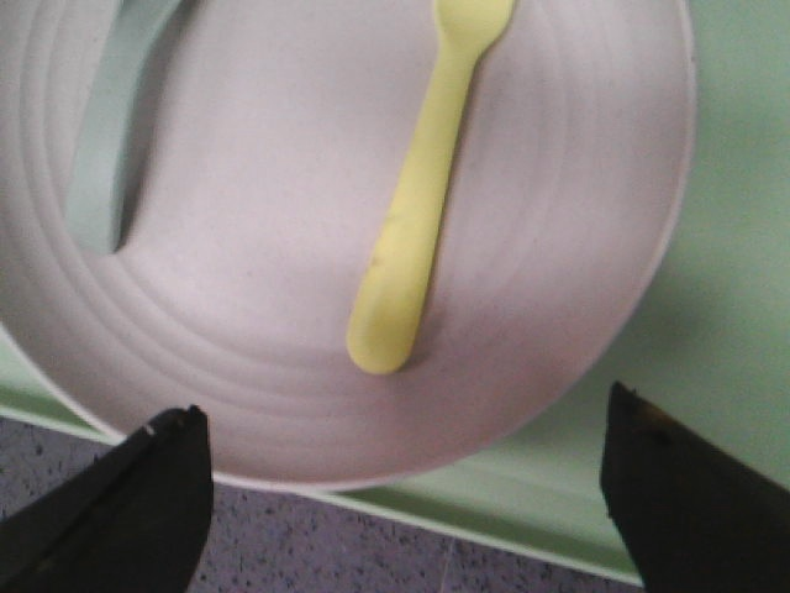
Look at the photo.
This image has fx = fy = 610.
The tray @ (x=728, y=247): left or right of the hand?
right
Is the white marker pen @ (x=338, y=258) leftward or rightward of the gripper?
No white marker pen in view.
How much do the fingers need to go left or right to get in line with the plate @ (x=247, y=247), in meters?
left by 0.053
